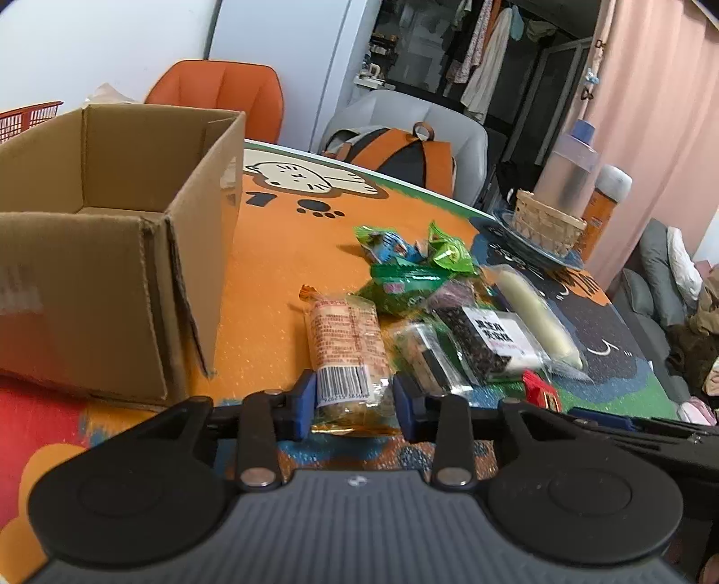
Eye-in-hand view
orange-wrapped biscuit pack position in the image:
[346, 355]
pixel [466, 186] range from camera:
78.7 centimetres
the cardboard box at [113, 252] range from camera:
7.3 centimetres
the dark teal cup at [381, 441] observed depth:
no dark teal cup in this image
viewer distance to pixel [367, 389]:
14.4 centimetres
